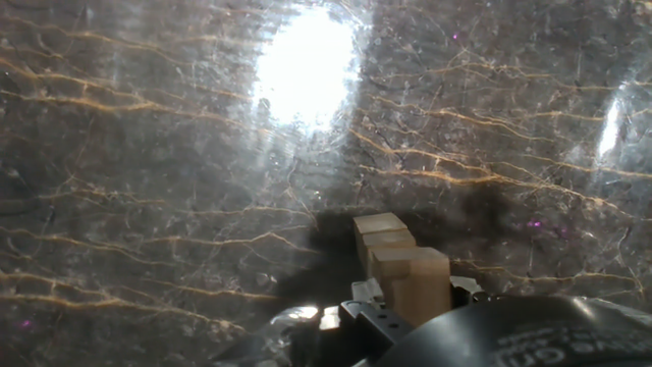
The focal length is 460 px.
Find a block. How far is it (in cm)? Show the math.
Location: (411, 269)
Opposite edges: (382, 288), (449, 285)
Size in pixels = sqrt((449 - 382)**2 + (288 - 285)**2) = 67 px
Actual size ~ 2.8 cm
Depth = focal length * actual size / size in pixels = 460 * 2.8 / 67 = 19.2 cm
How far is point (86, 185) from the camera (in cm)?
33.2
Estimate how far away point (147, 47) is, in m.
0.325
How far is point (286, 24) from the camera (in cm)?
32.8
